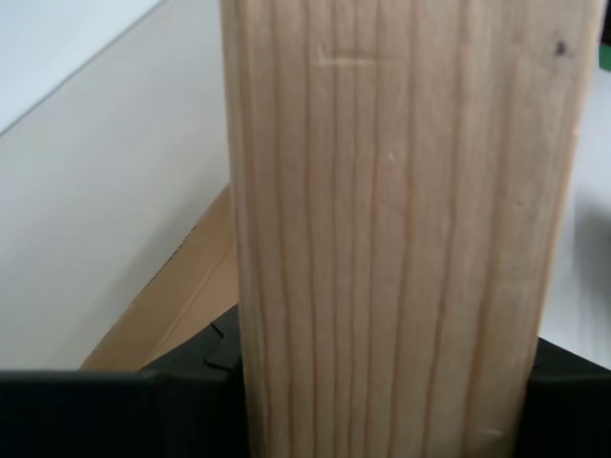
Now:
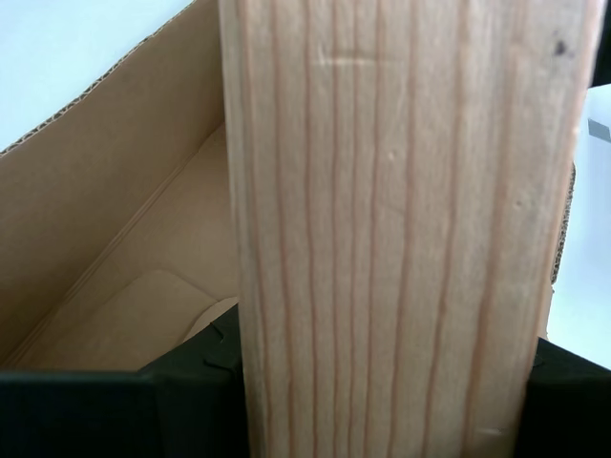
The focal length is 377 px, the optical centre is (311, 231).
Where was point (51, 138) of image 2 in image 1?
[166, 270]
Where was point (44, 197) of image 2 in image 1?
[159, 296]
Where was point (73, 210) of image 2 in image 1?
[169, 299]
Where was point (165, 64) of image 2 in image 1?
[218, 213]
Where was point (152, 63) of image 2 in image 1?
[212, 216]
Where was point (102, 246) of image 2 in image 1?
[177, 314]
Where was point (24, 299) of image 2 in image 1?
[141, 350]
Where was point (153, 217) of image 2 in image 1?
[206, 292]
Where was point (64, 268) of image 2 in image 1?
[159, 330]
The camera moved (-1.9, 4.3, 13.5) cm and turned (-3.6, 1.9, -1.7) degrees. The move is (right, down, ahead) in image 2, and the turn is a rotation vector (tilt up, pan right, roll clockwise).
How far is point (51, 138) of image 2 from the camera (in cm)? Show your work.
Match in image 1: (166, 270)
Lens distortion: small
Without the rotation = (166, 270) rotated by (3.6, -1.9, 1.7) degrees = (151, 242)
Disparity in y = 242 - 138 = 104 px
Pixels from centre = 242 - 231 = 11 px
Depth = (focal length * move down - pixels from centre * move ahead) / disparity = (377 * 4.3 - 11 * 13.5) / 104 = (1621.1 - 148.5) / 104 = 1472.6 / 104 = 14.2 cm
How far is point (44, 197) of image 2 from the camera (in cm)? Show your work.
Match in image 1: (159, 296)
Lens distortion: small
Without the rotation = (159, 296) rotated by (3.6, -1.9, 1.7) degrees = (144, 268)
Disparity in x = 144 - 44 = 100 px
Pixels from centre = 144 - 311 = -167 px
Depth = (focal length * move right - pixels from centre * move ahead) / disparity = (377 * (-1.9) - (-167) * 13.5) / 100 = (-716.3 - (-2254.5)) / 100 = 1538.2 / 100 = 15.4 cm
